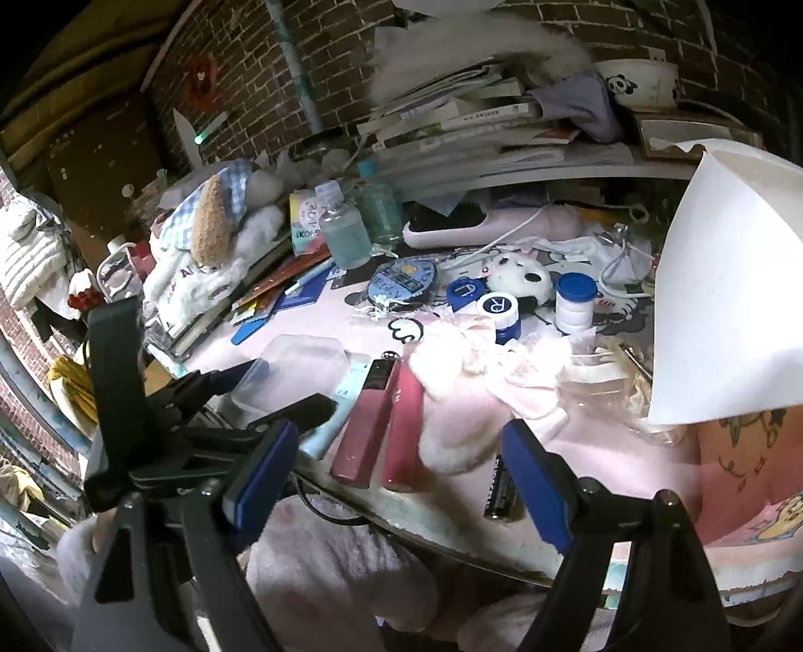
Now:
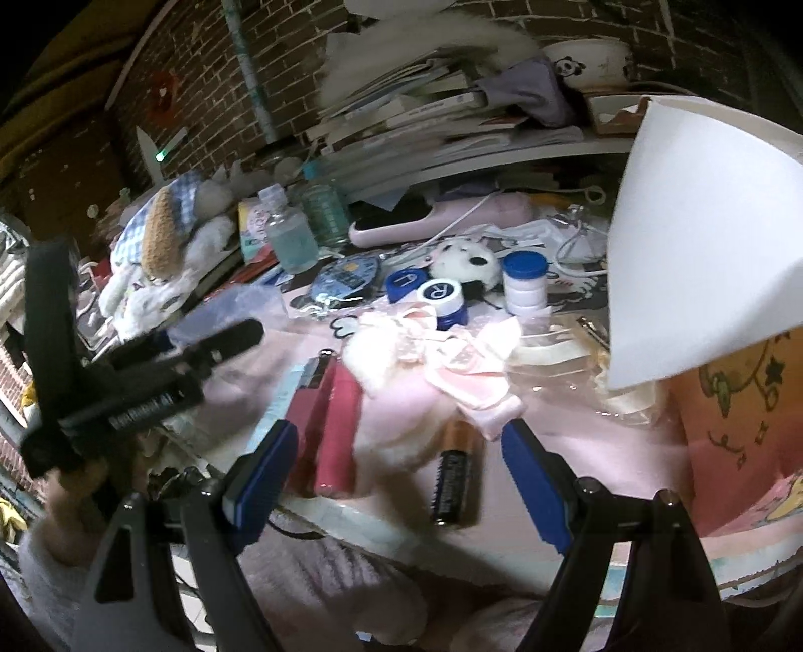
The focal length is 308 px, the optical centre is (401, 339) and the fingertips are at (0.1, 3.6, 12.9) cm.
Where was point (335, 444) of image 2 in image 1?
[400, 442]
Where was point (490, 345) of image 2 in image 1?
[543, 362]
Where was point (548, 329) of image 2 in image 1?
[594, 351]
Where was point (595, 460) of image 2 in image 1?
[623, 471]
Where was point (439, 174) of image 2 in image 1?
[495, 183]
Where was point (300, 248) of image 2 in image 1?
[355, 244]
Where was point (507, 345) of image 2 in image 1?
[557, 363]
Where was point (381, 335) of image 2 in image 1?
[449, 345]
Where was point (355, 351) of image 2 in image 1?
[421, 358]
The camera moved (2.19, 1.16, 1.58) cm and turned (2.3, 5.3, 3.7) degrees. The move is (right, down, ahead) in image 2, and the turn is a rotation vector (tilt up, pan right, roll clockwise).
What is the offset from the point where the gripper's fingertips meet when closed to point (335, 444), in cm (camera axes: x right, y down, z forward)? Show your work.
In image 1: (400, 442)
Lens distortion: too large to triangulate
Depth by eye: about 14.2 cm
Right of the camera: about -3.2 cm
Down from the camera: about 5.1 cm
Offset = (right, down, depth) - fingertips = (-3.2, 5.1, 14.2) - (0.1, 3.6, 12.9) = (-3.3, 1.5, 1.3) cm
Between the fingers? maybe
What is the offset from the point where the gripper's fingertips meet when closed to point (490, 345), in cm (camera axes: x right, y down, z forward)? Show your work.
In image 1: (543, 362)
Lens distortion: too large to triangulate
Depth by eye: about 15.7 cm
Right of the camera: about 4.7 cm
Down from the camera: about 0.3 cm
Offset = (right, down, depth) - fingertips = (4.7, 0.3, 15.7) - (0.1, 3.6, 12.9) = (4.6, -3.3, 2.8) cm
Between the fingers? no
